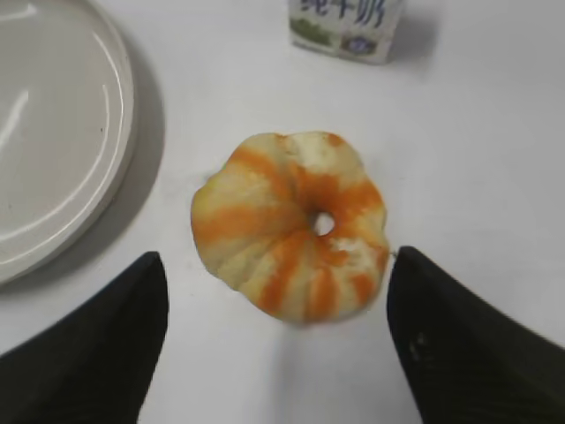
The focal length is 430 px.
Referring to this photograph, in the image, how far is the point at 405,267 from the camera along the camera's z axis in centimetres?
10.7

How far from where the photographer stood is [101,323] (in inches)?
3.28

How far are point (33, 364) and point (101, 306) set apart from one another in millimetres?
20

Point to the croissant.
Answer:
(290, 224)

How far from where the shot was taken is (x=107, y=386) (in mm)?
83

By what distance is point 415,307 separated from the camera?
102 mm

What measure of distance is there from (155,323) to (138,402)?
0.059ft

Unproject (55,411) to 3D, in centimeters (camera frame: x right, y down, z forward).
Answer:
(-3.3, 3.1, 6.3)

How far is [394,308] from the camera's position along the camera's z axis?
11.7cm

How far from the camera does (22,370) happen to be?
0.07 m

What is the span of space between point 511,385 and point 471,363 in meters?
0.01

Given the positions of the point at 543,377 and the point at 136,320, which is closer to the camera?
the point at 543,377

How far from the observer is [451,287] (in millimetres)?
96

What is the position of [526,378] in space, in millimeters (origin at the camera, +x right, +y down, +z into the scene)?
(36, 27, 64)

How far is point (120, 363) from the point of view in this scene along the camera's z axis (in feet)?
0.29

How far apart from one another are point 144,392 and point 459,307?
0.244 feet
